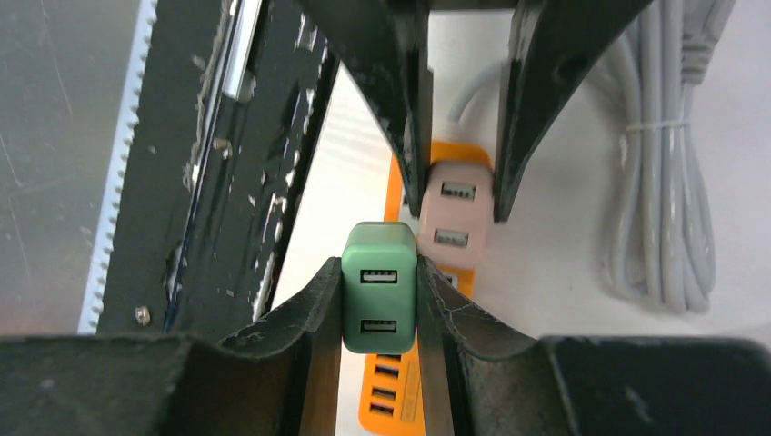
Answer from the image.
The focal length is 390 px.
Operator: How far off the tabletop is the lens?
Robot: The lens's height over the tabletop is 0.223m.
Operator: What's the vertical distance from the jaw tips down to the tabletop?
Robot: To bring its tips level with the tabletop, the hand must descend 0.079m.
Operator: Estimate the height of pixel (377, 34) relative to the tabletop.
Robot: Relative to the tabletop, the height of pixel (377, 34) is 0.130m.
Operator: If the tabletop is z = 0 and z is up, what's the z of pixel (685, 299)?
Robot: Relative to the tabletop, the height of pixel (685, 299) is 0.036m.
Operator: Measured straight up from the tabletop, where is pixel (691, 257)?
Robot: Relative to the tabletop, the height of pixel (691, 257) is 0.035m.
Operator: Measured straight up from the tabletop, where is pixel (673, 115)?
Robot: Pixel (673, 115) is 0.035m above the tabletop.
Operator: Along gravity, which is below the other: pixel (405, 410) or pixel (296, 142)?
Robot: The one that's lower is pixel (296, 142).
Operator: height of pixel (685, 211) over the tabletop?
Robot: Measured up from the tabletop, pixel (685, 211) is at 0.036m.
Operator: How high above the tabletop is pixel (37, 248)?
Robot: Measured up from the tabletop, pixel (37, 248) is at 0.000m.
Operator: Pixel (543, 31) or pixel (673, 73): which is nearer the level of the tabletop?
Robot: Of pixel (543, 31) and pixel (673, 73), pixel (673, 73) is lower.
